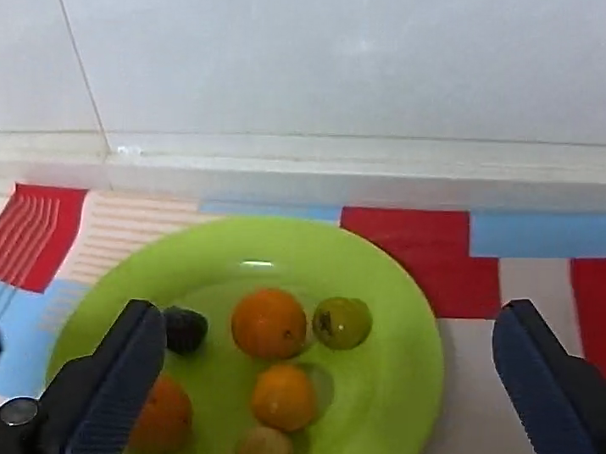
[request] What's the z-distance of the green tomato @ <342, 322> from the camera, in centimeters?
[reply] 26.2 centimeters
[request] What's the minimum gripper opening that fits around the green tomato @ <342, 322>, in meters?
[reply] 0.031 meters
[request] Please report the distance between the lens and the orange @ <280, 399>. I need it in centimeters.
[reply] 22.5 centimeters
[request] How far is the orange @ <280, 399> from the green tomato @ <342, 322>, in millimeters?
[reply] 54 millimeters
